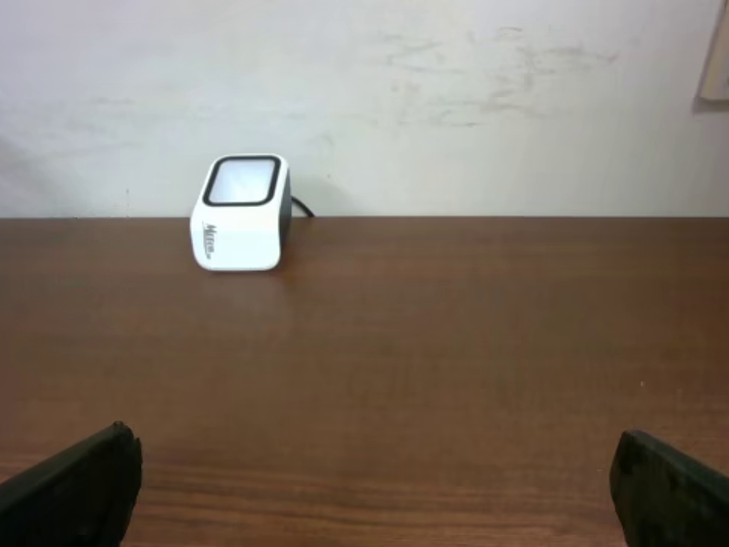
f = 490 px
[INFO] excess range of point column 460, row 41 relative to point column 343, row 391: 7 inches.
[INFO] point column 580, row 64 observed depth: 21 inches.
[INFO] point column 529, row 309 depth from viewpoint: 17 inches.
